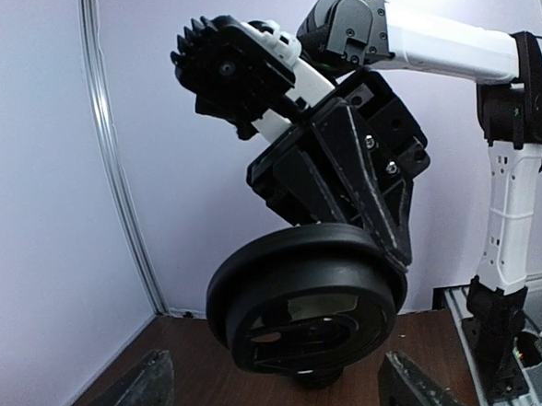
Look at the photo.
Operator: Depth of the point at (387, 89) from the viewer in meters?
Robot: 0.156
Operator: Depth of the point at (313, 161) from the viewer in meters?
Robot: 0.152
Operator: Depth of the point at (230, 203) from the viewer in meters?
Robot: 0.668
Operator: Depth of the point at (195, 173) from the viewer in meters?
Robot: 0.673
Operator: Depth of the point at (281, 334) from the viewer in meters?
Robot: 0.117
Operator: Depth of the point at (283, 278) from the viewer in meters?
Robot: 0.100
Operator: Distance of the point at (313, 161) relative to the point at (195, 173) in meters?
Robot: 0.555
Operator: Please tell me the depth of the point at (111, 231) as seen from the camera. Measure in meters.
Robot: 0.699
